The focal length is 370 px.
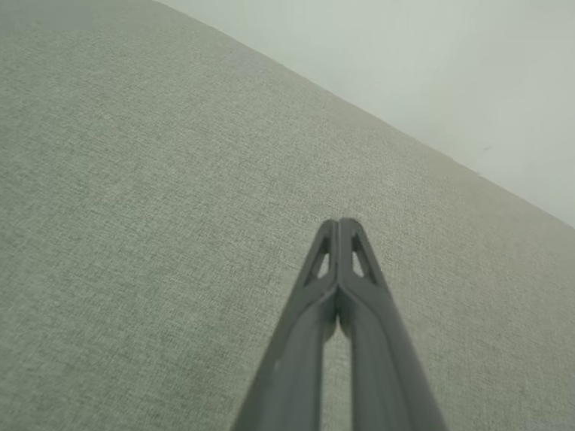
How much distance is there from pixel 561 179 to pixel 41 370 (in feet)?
2.579

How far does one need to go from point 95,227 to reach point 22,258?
3.3 cm

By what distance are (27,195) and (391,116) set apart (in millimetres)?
568

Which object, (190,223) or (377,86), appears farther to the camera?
(377,86)

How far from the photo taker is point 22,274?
0.559 ft

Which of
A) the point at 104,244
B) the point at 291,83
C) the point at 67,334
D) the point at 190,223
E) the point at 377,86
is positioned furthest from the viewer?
the point at 377,86

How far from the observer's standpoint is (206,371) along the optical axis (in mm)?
168

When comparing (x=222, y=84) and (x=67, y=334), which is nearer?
(x=67, y=334)

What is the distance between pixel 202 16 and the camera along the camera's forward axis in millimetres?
616

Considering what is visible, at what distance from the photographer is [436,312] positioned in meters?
0.235

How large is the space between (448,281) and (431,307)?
34 mm

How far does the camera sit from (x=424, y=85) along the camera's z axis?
1.958 ft

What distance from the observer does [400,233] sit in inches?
10.88

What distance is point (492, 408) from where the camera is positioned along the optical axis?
7.90 inches

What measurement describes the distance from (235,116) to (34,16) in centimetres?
19.4

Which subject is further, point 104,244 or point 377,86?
point 377,86

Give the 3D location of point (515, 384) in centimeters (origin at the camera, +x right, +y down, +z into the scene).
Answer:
(14.8, 11.1, 21.7)

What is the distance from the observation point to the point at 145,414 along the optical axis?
0.152m

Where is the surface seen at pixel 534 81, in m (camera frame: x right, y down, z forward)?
(0.405, -0.222, 0.550)

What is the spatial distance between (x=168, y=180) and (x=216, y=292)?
0.081 metres

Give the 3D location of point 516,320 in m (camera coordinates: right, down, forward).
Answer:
(0.175, 0.081, 0.257)

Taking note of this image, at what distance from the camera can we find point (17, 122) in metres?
0.227

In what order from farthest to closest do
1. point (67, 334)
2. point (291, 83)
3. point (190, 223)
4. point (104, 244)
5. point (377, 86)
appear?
point (377, 86) → point (291, 83) → point (190, 223) → point (104, 244) → point (67, 334)
